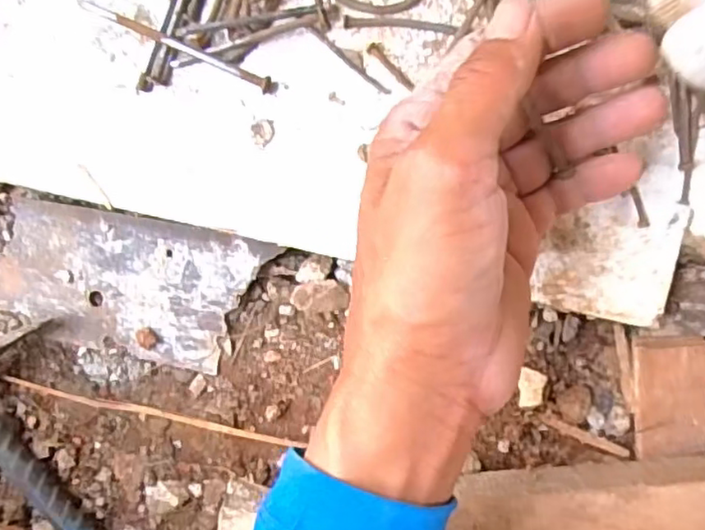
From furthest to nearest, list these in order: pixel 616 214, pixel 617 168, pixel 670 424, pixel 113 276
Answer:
pixel 113 276 → pixel 670 424 → pixel 616 214 → pixel 617 168

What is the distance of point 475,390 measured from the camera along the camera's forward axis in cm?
19.5

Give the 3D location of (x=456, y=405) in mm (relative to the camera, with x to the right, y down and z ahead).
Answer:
(32, 43, 193)

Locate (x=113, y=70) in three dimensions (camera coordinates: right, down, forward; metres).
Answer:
(-0.116, -0.094, 0.306)

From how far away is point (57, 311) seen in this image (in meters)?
0.365

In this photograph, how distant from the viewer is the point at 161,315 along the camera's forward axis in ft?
1.164

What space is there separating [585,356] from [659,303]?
0.211 ft

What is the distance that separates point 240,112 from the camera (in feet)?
0.985

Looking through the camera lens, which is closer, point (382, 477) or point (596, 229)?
point (382, 477)

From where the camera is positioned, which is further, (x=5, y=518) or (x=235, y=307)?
(x=5, y=518)

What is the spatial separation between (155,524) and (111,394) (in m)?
0.083

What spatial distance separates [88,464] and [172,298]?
0.391 ft

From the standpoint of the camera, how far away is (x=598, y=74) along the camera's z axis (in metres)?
0.235

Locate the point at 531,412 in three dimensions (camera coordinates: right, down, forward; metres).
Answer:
(0.096, 0.079, 0.338)

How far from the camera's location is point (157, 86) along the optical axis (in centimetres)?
30.5

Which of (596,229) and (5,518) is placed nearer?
(596,229)

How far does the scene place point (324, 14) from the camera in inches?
11.42

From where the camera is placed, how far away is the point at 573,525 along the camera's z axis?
0.968ft

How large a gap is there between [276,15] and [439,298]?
181 millimetres

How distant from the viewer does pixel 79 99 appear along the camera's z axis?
30.8cm

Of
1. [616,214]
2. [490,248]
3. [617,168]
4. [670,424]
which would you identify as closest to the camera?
[490,248]

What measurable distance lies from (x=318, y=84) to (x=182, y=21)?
70 millimetres

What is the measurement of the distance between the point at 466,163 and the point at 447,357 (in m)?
0.056
